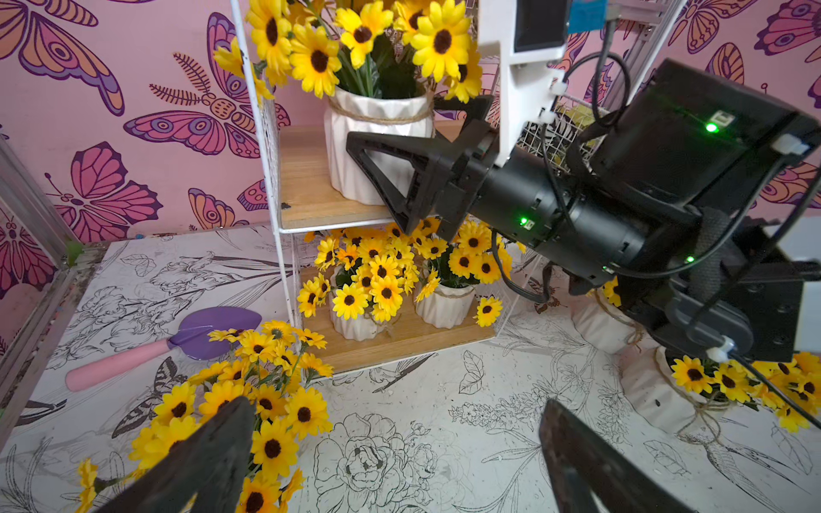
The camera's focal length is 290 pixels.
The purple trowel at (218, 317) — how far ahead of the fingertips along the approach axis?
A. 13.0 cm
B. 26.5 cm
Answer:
B.
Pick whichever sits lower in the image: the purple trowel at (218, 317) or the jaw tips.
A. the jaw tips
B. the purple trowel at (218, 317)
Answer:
A.
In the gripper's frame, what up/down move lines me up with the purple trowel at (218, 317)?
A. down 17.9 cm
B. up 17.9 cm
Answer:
A.
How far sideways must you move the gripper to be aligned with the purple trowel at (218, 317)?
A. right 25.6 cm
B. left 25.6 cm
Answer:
B.
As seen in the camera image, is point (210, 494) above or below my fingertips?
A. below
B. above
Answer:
A.
